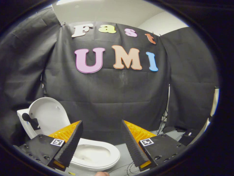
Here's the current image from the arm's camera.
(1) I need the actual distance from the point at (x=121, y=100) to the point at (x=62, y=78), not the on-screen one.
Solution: 612 mm.
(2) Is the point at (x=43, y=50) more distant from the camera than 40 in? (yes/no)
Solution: No.
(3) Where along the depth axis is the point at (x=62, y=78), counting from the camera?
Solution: 623 mm.
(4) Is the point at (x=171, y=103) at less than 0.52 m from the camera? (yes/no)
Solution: No.
